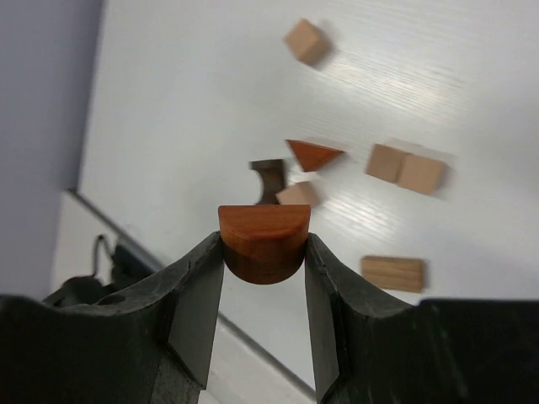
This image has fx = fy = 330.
| the tan block at (397, 273) long side | 6 centimetres. |
| the tan cube at (307, 44) depth | 33 centimetres. |
| the tan block at (397, 273) width (real) | 3 centimetres. |
| width (the tan cube at (307, 44)) | 4 centimetres. |
